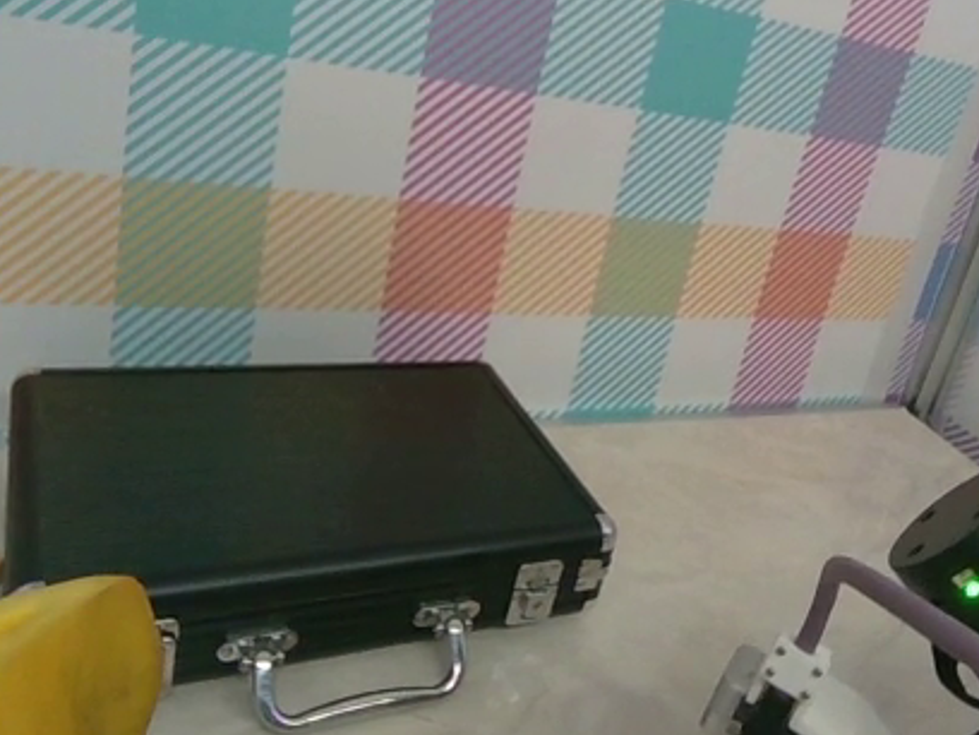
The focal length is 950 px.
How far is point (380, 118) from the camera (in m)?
0.638
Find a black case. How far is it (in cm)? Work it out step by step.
Pixel: (279, 471)
Edges: (5, 552), (614, 541)
Size in pixels = sqrt((614 - 5)^2 + (552 - 541)^2) = 609 px
True size: about 29.5 cm
Distance = focal length * true size / size in pixels = 950 * 29.5 / 609 = 46.0 cm
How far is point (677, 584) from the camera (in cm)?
60.7
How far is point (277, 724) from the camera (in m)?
0.422
